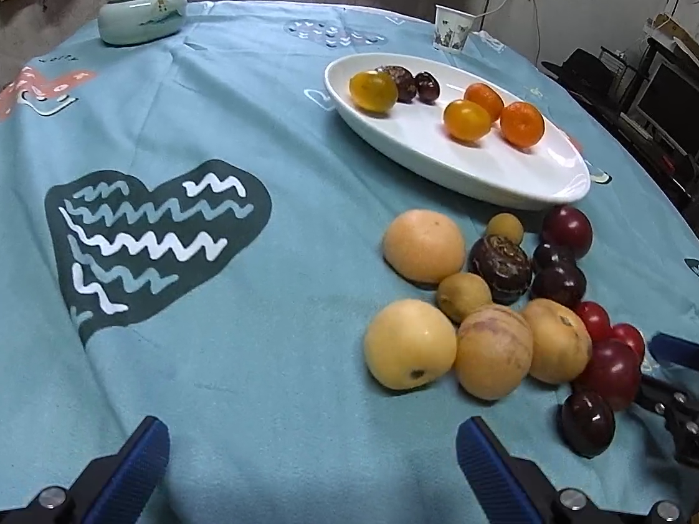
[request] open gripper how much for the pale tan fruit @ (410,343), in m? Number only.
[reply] 0.04
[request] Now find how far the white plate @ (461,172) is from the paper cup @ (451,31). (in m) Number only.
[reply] 0.50
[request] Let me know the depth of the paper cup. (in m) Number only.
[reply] 0.48
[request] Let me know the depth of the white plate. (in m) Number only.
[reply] 0.21
